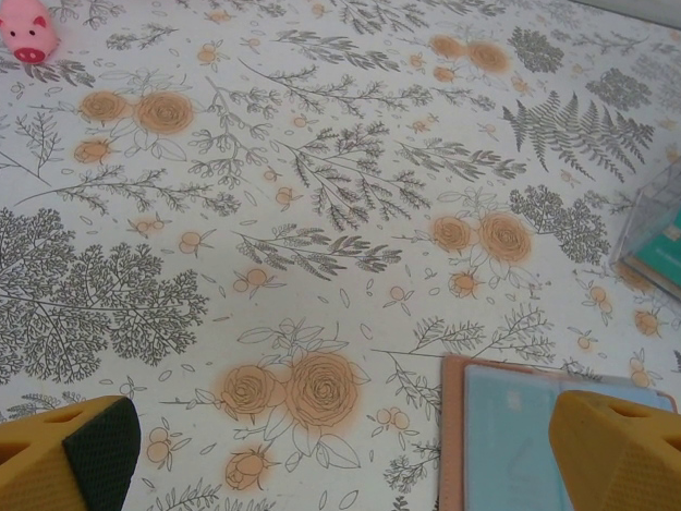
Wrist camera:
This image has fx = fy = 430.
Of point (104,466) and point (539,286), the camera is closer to point (104,466).
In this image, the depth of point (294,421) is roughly 9.2 inches.
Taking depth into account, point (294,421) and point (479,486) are 4.2 inches apart.
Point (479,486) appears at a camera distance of 9.1 inches.
